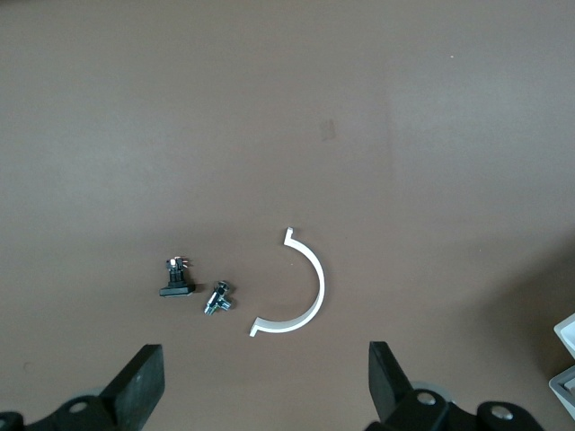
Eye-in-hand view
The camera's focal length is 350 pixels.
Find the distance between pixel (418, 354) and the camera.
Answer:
Around 59.1 centimeters.
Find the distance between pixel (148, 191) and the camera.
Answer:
Around 57.7 centimeters.
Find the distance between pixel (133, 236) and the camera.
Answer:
Around 59.1 centimeters.
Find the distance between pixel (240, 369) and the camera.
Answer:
Around 61.6 centimeters.
